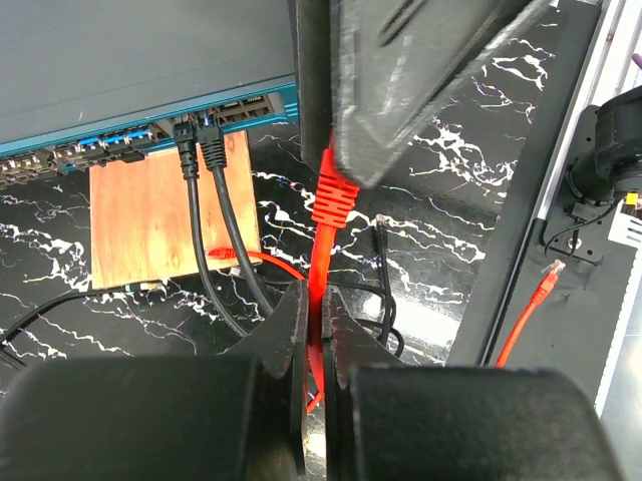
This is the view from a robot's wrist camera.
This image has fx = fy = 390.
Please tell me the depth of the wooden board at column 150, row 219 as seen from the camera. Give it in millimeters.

About 512 millimeters.

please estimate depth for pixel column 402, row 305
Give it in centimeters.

Somewhere near 47.4 centimeters.

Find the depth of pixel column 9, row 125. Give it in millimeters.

I'd estimate 214 millimeters.

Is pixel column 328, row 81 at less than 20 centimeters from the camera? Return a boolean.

true

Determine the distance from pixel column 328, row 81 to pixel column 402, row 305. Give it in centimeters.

39.1 centimeters

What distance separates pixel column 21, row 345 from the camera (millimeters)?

Estimated at 503 millimeters.

